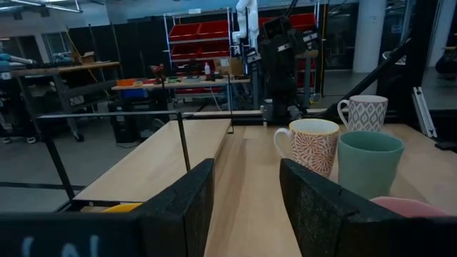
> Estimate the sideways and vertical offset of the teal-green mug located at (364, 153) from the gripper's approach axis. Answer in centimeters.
right 18.0; down 8.5
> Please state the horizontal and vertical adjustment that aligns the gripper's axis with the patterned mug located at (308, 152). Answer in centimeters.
right 12.3; down 11.3
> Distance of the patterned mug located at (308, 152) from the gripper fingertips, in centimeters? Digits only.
31.1
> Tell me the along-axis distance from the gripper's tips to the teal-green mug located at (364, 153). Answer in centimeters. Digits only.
20.0
